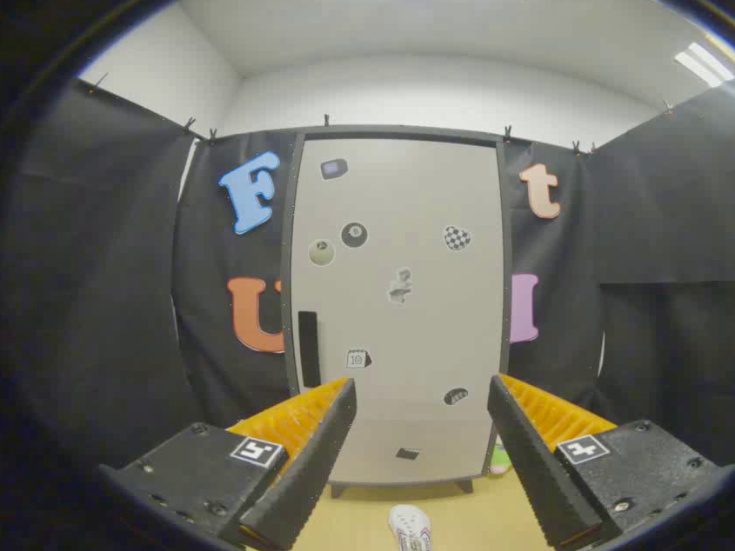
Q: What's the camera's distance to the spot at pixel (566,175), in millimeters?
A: 966mm
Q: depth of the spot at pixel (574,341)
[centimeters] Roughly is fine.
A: 93cm
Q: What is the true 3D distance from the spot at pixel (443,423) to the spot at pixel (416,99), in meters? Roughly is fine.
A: 1.69m
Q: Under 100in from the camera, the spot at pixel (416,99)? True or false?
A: True
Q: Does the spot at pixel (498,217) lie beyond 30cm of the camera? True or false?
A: True
